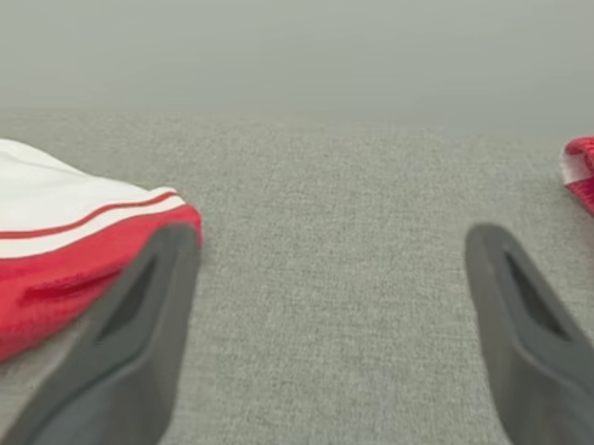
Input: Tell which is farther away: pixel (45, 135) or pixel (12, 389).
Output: pixel (45, 135)
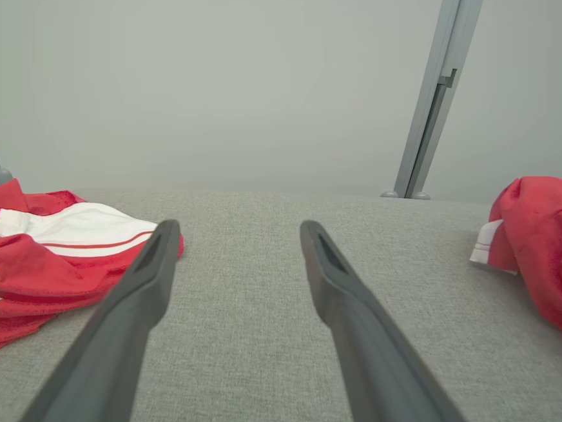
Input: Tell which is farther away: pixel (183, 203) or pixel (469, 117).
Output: pixel (469, 117)
